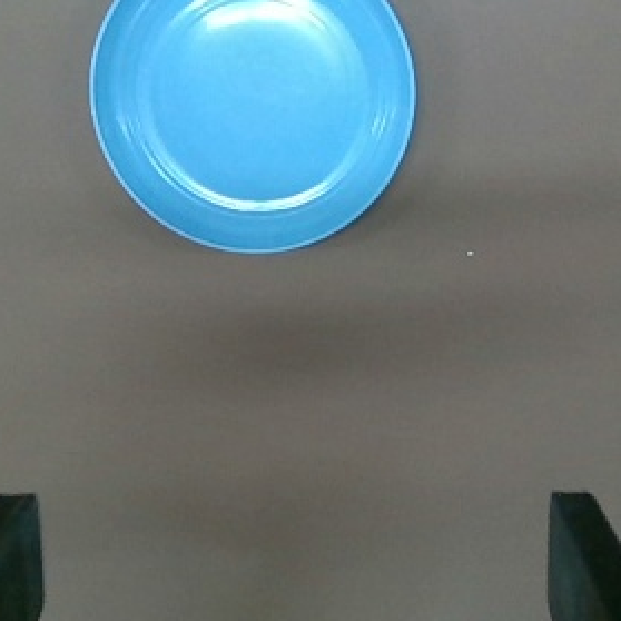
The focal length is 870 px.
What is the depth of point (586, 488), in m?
0.595
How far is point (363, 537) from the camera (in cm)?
60.2
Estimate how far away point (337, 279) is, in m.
0.569
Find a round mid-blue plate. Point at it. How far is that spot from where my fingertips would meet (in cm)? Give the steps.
Where the fingertips would meet: pixel (297, 512), depth: about 16.4 cm
Round mid-blue plate: pixel (252, 70), depth: about 54.0 cm
Ahead = object depth - fingertip depth = 54.0 - 16.4 = 37.6 cm
Right of the fingertips: about -5.2 cm
Down from the fingertips: about -13.4 cm
Total distance = sqrt(ahead^2 + right^2 + down^2) = sqrt(37.6^2 + (-5.2)^2 + (-13.4)^2) = 40.3 cm
